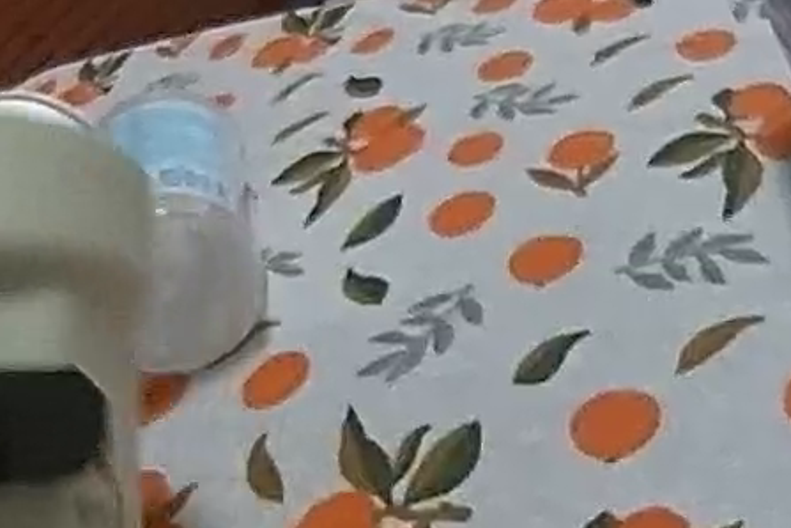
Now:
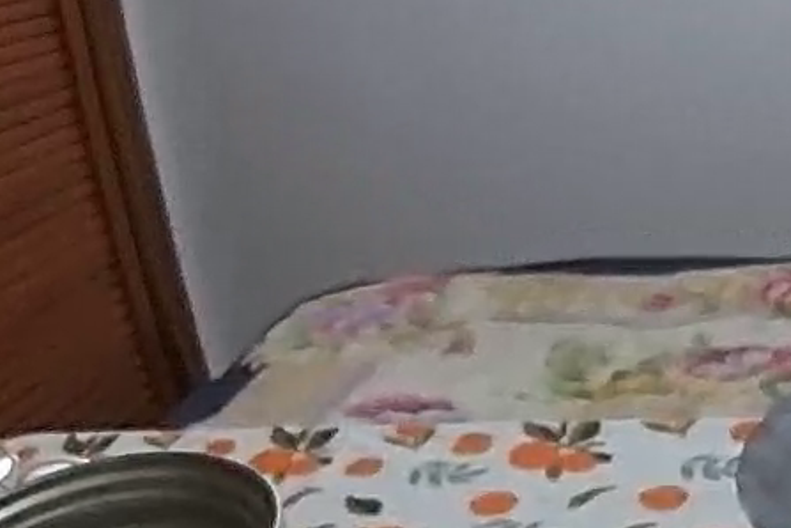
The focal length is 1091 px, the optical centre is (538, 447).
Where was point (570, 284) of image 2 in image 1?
out of view
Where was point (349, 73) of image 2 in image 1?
out of view
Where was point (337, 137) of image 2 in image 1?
out of view
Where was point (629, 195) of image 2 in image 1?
out of view
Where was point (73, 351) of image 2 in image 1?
out of view
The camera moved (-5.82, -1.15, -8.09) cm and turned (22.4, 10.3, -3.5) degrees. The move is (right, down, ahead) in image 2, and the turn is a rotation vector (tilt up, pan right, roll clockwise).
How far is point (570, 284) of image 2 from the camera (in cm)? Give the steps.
Same point in image 1: out of view, so can't triangulate
Depth by eye ≈ 153.1 cm
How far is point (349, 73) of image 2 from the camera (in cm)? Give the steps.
Same point in image 1: out of view, so can't triangulate
Depth by eye ≈ 226.0 cm
